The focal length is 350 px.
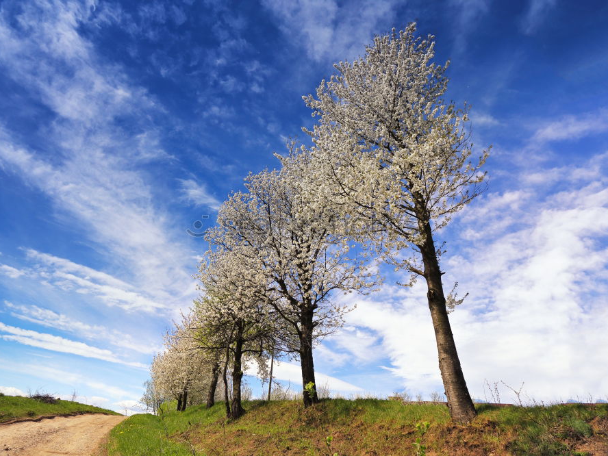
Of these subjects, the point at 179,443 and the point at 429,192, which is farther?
the point at 179,443

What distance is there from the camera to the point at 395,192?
1256 cm

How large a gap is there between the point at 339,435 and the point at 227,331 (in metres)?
12.8

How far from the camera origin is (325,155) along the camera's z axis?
1540 centimetres

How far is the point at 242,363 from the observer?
26550mm

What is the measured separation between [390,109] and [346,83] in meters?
3.24

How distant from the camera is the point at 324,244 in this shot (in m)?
18.6

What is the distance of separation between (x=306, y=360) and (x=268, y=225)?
8.06 metres

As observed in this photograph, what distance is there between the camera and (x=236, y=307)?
2011cm

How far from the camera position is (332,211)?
18646 millimetres

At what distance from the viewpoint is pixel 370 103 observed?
15.2m

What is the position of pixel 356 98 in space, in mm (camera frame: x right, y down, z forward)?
(2409, -5974, 16085)

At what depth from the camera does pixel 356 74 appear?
54.2 feet

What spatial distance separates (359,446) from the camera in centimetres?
1143

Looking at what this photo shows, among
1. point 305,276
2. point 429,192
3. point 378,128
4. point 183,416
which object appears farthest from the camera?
point 183,416

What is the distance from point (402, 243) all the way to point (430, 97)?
6974 mm

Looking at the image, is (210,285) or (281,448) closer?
(281,448)

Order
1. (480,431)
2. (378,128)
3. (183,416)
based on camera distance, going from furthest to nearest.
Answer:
(183,416)
(378,128)
(480,431)

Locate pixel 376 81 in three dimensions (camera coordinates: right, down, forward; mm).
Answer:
(3219, -6521, 15587)

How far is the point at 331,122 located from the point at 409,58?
4293 millimetres

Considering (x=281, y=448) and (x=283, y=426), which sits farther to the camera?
(x=283, y=426)

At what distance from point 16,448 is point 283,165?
1847 centimetres

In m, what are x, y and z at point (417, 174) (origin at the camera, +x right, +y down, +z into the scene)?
(4.10, -1.93, 12.68)
